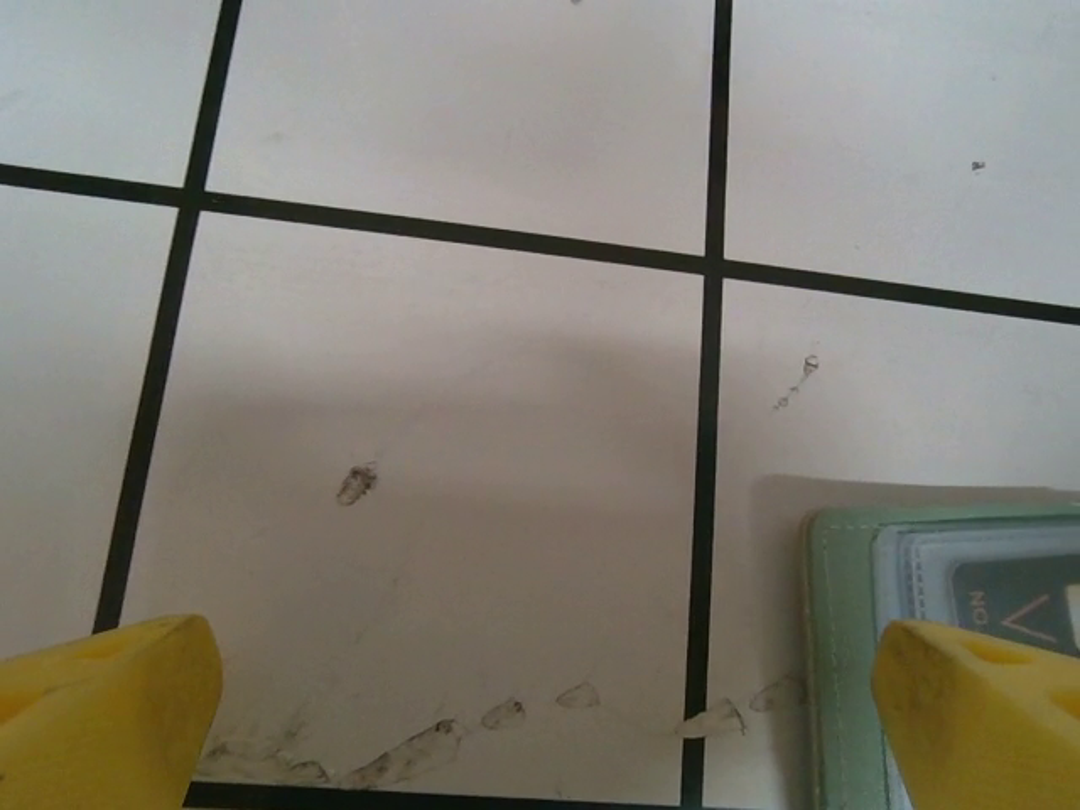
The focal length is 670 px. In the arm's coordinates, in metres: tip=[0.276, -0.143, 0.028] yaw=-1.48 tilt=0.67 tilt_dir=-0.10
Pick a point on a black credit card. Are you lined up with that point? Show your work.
Black credit card: at (1015, 599)
Spot straight below the gripper: (527, 631)
Error right in the image ≈ 0.091 m
Error up in the image ≈ 0.005 m
Image right, in the arm's axes = (cos(yaw), sin(yaw)) = (cos(-1.48), sin(-1.48)) = (0.091, -0.996)
Image up, in the arm's axes = (-sin(yaw), cos(yaw)) = (0.996, 0.091)
Move = error right × image right + error up × image up = 0.091 × (0.091, -0.996) + 0.005 × (0.996, 0.091) = (0.013, -0.090) m
Target = tip + move = (0.276, -0.143) + (0.013, -0.090) = (0.289, -0.233) m
Distance to move = √(0.013² + (-0.090)²) = 0.091 m
Lined up (within 0.02 m)? 0.091 ≥ 0.02, so no
